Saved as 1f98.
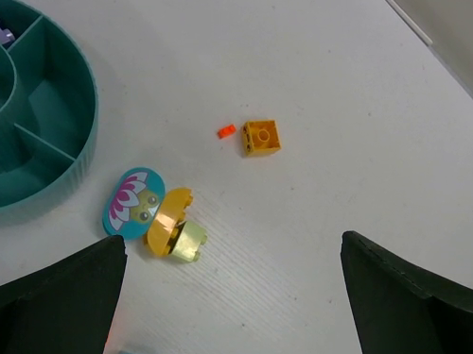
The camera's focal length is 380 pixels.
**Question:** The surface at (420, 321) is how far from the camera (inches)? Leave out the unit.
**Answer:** 3.1

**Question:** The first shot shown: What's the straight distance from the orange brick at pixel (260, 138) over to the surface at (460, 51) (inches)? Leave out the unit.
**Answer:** 14.3

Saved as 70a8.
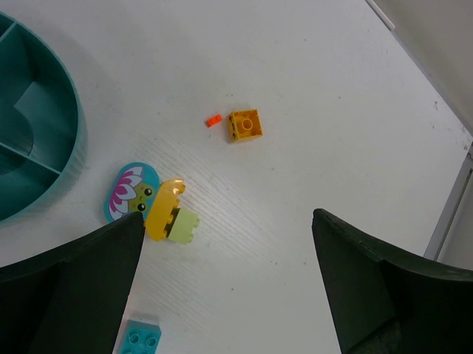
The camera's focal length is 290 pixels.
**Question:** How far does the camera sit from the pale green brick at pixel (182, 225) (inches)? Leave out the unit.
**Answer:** 11.0

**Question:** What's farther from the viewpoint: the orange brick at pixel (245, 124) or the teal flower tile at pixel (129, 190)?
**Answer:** orange brick

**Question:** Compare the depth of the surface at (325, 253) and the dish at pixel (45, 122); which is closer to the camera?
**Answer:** surface at (325, 253)

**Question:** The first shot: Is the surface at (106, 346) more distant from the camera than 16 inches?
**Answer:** No.

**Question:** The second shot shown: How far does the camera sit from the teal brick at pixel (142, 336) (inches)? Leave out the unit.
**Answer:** 10.5

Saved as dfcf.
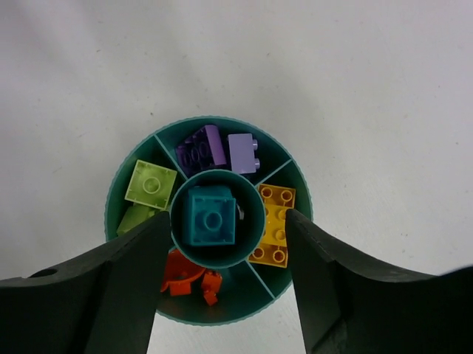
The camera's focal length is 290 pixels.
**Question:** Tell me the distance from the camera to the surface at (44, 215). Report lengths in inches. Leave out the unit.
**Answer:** 10.8

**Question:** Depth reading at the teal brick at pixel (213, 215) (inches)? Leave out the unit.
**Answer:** 7.7

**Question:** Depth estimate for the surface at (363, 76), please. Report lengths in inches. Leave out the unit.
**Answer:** 13.8

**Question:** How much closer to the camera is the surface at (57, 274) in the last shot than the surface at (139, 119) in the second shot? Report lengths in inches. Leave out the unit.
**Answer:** 9.1

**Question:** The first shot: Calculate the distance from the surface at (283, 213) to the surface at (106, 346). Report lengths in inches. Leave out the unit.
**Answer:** 8.0

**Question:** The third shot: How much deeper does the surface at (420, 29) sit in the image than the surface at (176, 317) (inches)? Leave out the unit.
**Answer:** 6.9

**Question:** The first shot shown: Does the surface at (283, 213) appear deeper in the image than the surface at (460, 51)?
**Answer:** No.

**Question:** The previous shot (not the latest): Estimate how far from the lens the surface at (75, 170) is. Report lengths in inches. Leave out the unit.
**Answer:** 10.8

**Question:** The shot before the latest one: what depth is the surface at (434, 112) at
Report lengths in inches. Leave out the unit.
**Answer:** 19.3

